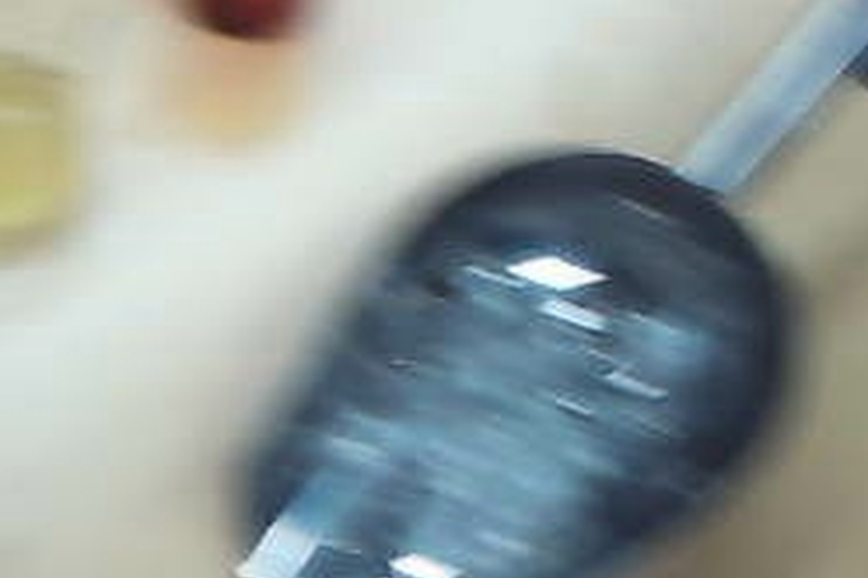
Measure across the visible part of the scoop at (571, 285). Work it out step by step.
Real span ≈ 11.4 cm
Opposite edges: (485, 173), (728, 489)
Span in pixels = √((728 - 485)² + (489 - 173)²) = 399 px
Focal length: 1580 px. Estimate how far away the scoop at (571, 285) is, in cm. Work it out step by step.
Depth = focal length · real span / span in pixels = 1580 · 11.4 / 399 = 45.1 cm
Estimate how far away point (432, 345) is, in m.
0.46
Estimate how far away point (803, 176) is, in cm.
54.8
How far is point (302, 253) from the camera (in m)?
0.51
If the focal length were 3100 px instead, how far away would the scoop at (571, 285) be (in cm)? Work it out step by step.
Depth = focal length · real span / span in pixels = 3100 · 11.4 / 399 = 88.6 cm
